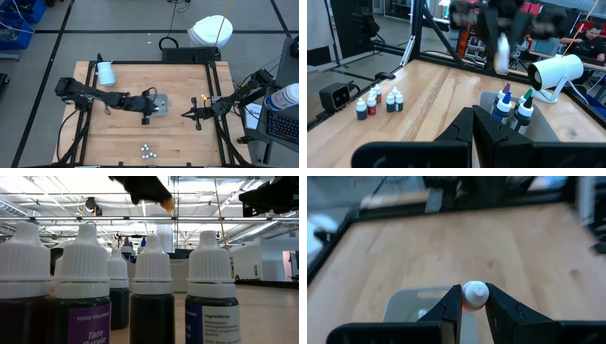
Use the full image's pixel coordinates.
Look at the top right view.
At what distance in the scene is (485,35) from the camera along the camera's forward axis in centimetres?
24.1

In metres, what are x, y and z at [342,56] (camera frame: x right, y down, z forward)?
(-1.789, -0.428, 2.335)

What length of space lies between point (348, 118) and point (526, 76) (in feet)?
2.330

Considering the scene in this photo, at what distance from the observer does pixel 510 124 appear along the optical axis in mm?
328

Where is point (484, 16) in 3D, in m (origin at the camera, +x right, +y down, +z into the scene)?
(0.041, -0.105, 0.232)

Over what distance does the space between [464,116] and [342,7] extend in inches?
110.48

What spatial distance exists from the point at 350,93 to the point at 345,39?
2473mm

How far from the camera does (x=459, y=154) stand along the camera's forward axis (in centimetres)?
3.6

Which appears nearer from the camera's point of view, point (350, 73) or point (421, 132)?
point (421, 132)

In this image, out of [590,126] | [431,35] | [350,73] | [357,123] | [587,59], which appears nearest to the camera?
[357,123]

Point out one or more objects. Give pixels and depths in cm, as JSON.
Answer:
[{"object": "tray", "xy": [541, 125], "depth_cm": 32.0}]

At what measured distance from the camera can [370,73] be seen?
7.300 ft

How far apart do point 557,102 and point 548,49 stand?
1764 millimetres

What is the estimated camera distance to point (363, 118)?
0.321 m

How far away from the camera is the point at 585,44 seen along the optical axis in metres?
2.346

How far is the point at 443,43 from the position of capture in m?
0.676

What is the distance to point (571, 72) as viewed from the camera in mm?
515

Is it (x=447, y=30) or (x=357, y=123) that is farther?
(x=447, y=30)
